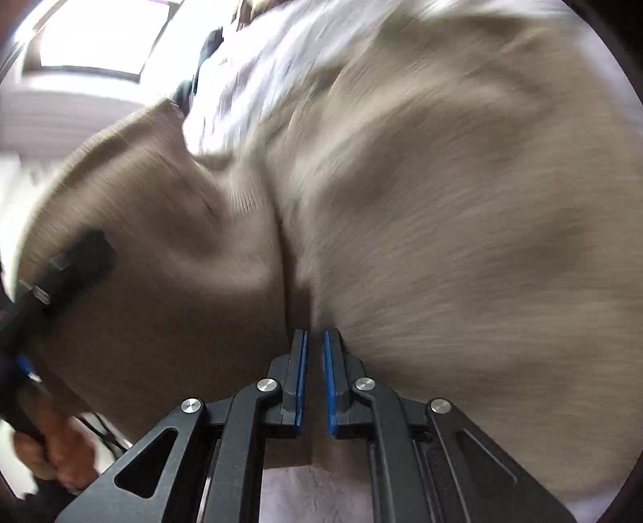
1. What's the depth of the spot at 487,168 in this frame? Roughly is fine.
Around 3 in.
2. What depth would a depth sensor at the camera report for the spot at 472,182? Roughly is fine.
Around 3 in.
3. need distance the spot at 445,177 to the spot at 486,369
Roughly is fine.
Around 3 in.
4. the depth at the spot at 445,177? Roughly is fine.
Around 3 in.
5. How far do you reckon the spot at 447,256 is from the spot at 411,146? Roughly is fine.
Around 2 in.
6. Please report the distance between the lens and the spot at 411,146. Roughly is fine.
Around 4 in.
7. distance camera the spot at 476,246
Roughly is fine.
Around 3 in.
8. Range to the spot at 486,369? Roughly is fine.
Around 3 in.
